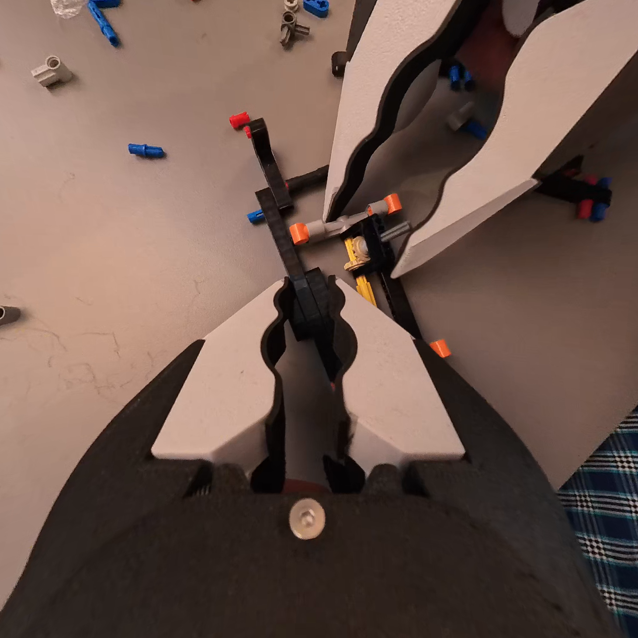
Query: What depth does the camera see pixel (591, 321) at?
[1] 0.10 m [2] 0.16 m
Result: [2] 0.16 m
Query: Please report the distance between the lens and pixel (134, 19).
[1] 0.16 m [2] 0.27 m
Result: [1] 0.16 m
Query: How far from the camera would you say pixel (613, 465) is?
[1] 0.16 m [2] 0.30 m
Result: [1] 0.16 m
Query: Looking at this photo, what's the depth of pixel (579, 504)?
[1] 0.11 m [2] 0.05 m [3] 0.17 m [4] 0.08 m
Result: [3] 0.17 m
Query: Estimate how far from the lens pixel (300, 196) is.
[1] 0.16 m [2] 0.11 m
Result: [1] 0.16 m
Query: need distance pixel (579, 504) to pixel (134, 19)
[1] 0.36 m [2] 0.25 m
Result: [1] 0.36 m
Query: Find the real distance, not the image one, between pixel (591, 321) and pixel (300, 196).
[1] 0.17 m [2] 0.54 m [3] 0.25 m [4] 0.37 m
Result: [1] 0.17 m
